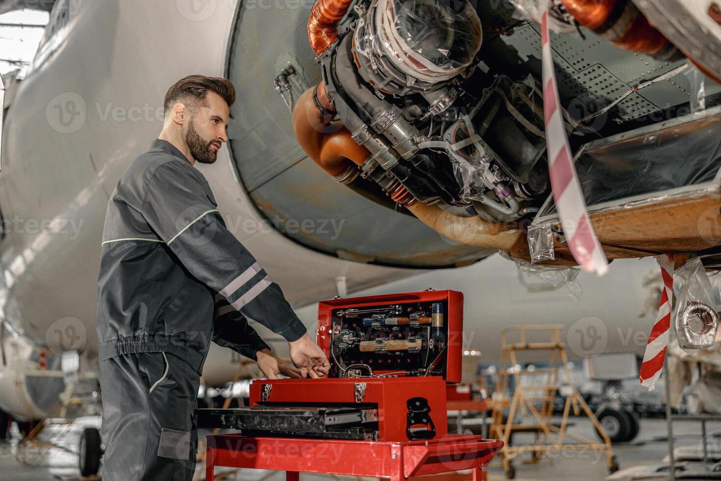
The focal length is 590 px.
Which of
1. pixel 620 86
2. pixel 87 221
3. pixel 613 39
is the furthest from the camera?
pixel 87 221

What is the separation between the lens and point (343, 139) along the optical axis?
2273 millimetres

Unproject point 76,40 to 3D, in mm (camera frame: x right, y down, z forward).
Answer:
(-1633, -1151, 3398)

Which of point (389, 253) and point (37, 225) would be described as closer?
point (389, 253)

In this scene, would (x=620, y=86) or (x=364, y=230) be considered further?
(x=364, y=230)

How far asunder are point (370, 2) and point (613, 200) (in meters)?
1.01

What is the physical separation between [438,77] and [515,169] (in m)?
0.41

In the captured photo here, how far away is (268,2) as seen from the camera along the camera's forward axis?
2330 mm

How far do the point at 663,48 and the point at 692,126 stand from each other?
508mm

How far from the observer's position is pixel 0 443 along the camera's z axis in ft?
36.8

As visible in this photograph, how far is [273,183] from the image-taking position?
2750 millimetres

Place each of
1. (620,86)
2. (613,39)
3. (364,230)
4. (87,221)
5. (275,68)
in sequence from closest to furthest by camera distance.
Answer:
1. (613,39)
2. (620,86)
3. (275,68)
4. (364,230)
5. (87,221)

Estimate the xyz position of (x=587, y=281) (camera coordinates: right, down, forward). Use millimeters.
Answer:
(2427, 442, 6316)

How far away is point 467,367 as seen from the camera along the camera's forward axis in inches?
280

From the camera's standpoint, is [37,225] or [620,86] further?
[37,225]

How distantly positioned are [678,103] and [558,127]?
2.91ft

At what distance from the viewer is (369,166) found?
220cm

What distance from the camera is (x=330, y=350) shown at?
2.15 m

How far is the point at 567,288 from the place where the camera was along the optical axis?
248 cm

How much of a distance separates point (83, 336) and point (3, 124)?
1.79 metres

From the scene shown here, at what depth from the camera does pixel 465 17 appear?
1727 millimetres

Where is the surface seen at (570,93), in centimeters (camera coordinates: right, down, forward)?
(68, -48, 192)

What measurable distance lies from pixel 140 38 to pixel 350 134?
1.27m
